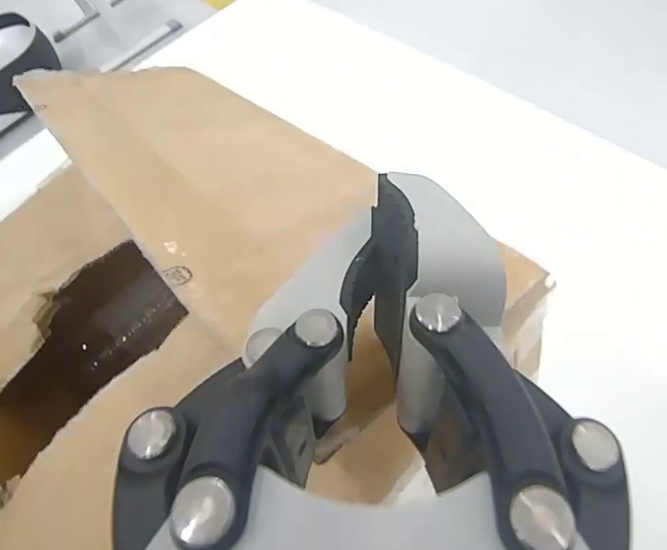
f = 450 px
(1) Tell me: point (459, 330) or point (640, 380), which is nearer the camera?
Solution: point (459, 330)
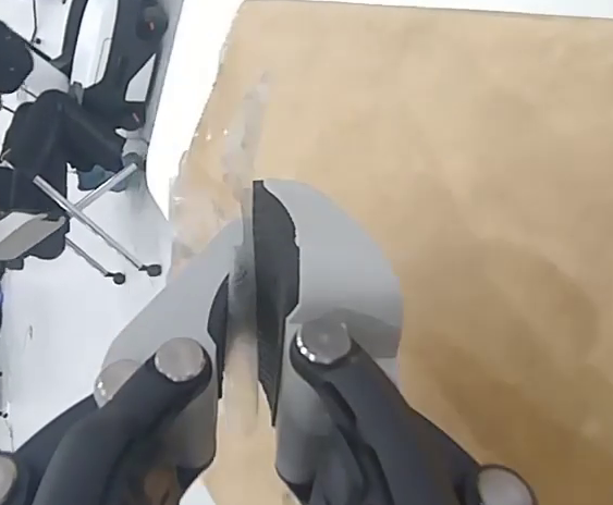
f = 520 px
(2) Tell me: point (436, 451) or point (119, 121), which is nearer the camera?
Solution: point (436, 451)
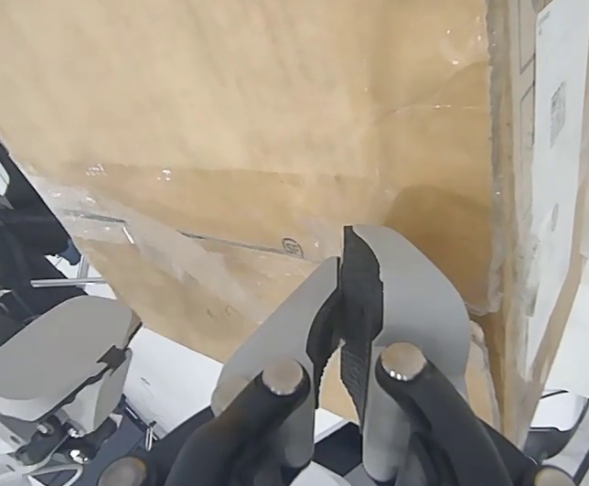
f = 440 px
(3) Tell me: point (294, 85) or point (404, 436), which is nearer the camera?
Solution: point (404, 436)
